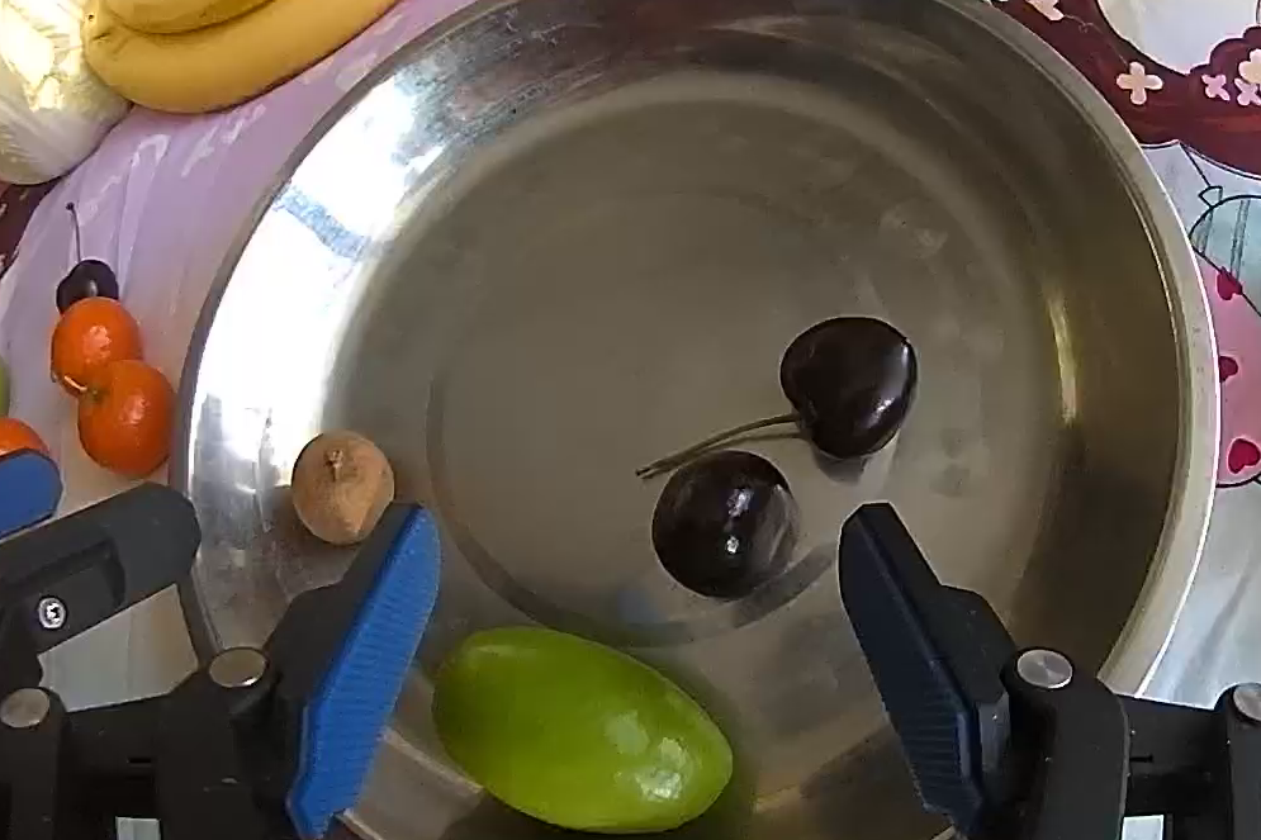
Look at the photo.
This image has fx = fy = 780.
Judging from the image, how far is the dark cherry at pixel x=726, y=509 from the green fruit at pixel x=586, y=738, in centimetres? 4.8 centimetres
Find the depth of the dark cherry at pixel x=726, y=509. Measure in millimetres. 135 millimetres
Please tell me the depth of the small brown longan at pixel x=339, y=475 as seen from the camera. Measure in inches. 6.6 inches
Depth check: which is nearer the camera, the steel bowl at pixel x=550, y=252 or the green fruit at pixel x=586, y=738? the green fruit
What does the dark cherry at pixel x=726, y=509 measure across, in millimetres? 27 millimetres
